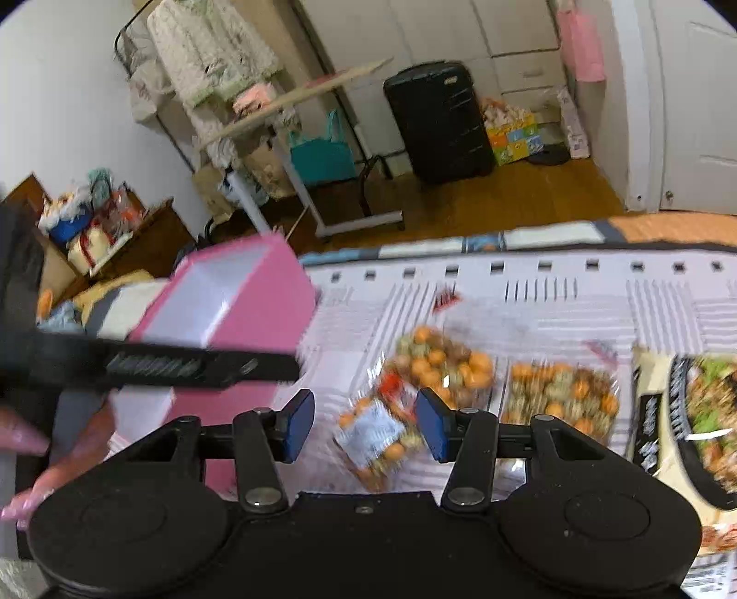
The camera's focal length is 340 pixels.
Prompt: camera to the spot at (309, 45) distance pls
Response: 124.5 centimetres.

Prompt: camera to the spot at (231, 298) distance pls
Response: 53.1 centimetres.

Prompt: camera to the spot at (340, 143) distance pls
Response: 138.8 centimetres.

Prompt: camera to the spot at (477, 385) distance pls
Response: 23.8 centimetres.

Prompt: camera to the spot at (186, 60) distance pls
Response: 90.7 centimetres.

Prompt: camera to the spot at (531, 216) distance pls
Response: 108.6 centimetres.

